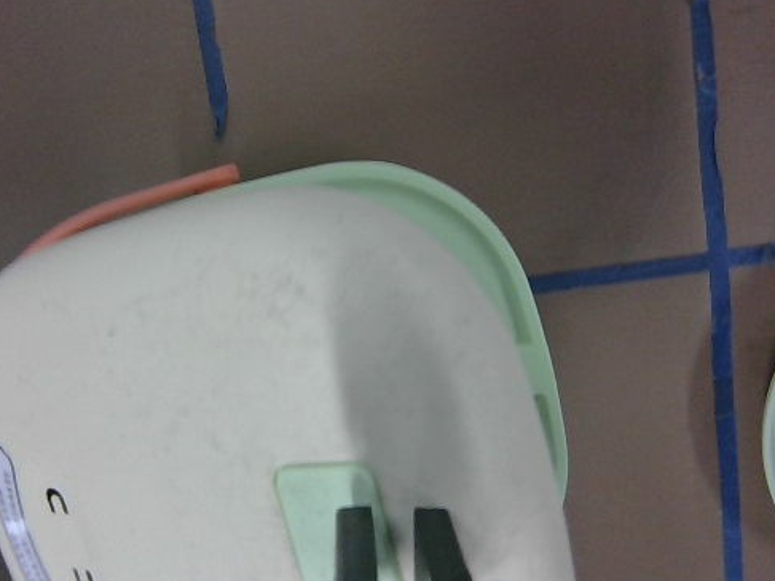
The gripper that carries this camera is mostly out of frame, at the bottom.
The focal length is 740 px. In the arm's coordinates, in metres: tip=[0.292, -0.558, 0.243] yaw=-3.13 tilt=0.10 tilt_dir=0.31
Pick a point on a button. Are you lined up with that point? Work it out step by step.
Button: pixel (316, 508)
Spot straight below the gripper: (394, 519)
Offset right in the picture: about -0.020 m
Offset up in the picture: about -0.002 m
Picture right, in the arm's axes = (cos(yaw), sin(yaw)) = (cos(-3.13), sin(-3.13)) = (-1.000, -0.012)
Picture up, in the arm's axes = (-sin(yaw), cos(yaw)) = (0.012, -1.000)
Move = offset right * picture right + offset up * picture up = -0.020 * (-1.000, -0.012) + (-0.002) * (0.012, -1.000) = (0.020, 0.002) m
Target = tip + move = (0.292, -0.558) + (0.020, 0.002) = (0.312, -0.556) m
Length of the move = sqrt(0.020^2 + 0.002^2) = 0.02010 m
Lined up (within 0.02 m)? 0.02010 >= 0.02, so no
